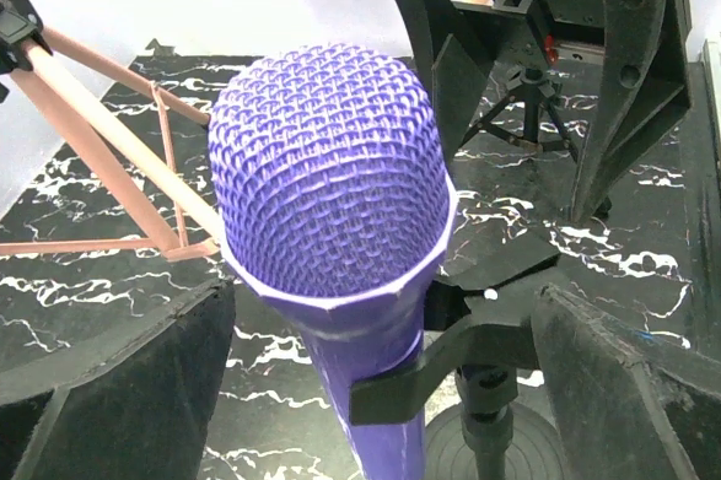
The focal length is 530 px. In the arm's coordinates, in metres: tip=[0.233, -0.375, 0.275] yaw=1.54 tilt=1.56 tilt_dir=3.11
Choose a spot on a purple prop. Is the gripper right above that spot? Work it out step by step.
Purple prop: at (335, 192)
Going straight down, the gripper lands at: (381, 291)
Error right in the picture: about 0.004 m
Error up in the picture: about -0.021 m (measured in the arm's xy plane; from this camera angle, the point appears above the landing spot)
Picture right, in the arm's axes = (cos(yaw), sin(yaw)) = (cos(1.54), sin(1.54)) = (0.031, 1.000)
Picture up, in the arm's axes = (-sin(yaw), cos(yaw)) = (-1.000, 0.031)
Move = error right * picture right + error up * picture up = 0.004 * (0.031, 1.000) + (-0.021) * (-1.000, 0.031) = (0.021, 0.003) m
Target = tip + move = (0.233, -0.375) + (0.021, 0.003) = (0.254, -0.372) m
Distance to move = sqrt(0.021^2 + 0.003^2) = 0.021 m
Lined up (within 0.02 m)? 0.021 >= 0.02, so no
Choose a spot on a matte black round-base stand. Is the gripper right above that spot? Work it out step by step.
Matte black round-base stand: at (495, 474)
Going straight down, the gripper lands at: (381, 291)
Error right in the picture: about 0.032 m
Error up in the picture: about 0.005 m (measured in the arm's xy plane; from this camera angle, the point appears below the landing spot)
Picture right, in the arm's axes = (cos(yaw), sin(yaw)) = (cos(1.54), sin(1.54)) = (0.031, 1.000)
Picture up, in the arm's axes = (-sin(yaw), cos(yaw)) = (-1.000, 0.031)
Move = error right * picture right + error up * picture up = 0.032 * (0.031, 1.000) + 0.005 * (-1.000, 0.031) = (-0.004, 0.032) m
Target = tip + move = (0.233, -0.375) + (-0.004, 0.032) = (0.229, -0.343) m
Distance to move = sqrt((-0.004)^2 + 0.032^2) = 0.032 m
Lined up (within 0.02 m)? 0.032 >= 0.02, so no
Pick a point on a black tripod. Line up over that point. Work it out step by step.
Black tripod: at (531, 89)
Going straight down, the gripper lands at: (381, 291)
Error right in the picture: about 0.099 m
Error up in the picture: about 0.298 m
Picture right, in the arm's axes = (cos(yaw), sin(yaw)) = (cos(1.54), sin(1.54)) = (0.031, 1.000)
Picture up, in the arm's axes = (-sin(yaw), cos(yaw)) = (-1.000, 0.031)
Move = error right * picture right + error up * picture up = 0.099 * (0.031, 1.000) + 0.298 * (-1.000, 0.031) = (-0.295, 0.108) m
Target = tip + move = (0.233, -0.375) + (-0.295, 0.108) = (-0.062, -0.267) m
Distance to move = sqrt((-0.295)^2 + 0.108^2) = 0.314 m
Already lined up (within 0.02 m)? 0.314 >= 0.02, so no
